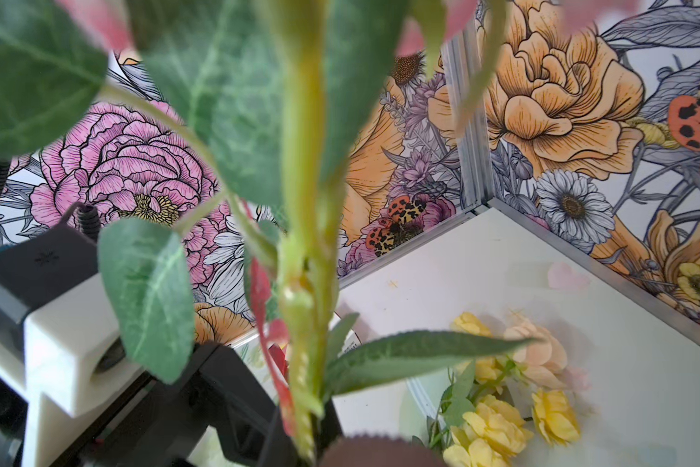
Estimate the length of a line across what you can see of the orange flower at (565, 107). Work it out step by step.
Real size ≈ 18.3 cm
Edges: (550, 169), (587, 27)
Size in the image = sqrt((587 - 550)^2 + (169 - 27)^2) = 147 px
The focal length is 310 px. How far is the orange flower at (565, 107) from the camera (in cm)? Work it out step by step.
Depth = focal length * real size / size in the image = 310 * 18.3 / 147 = 38.6 cm
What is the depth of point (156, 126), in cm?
48.3
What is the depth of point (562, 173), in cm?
44.5
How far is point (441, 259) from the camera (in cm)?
57.0
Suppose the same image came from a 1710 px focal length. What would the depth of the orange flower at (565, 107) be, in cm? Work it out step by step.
Depth = focal length * real size / size in the image = 1710 * 18.3 / 147 = 212.9 cm
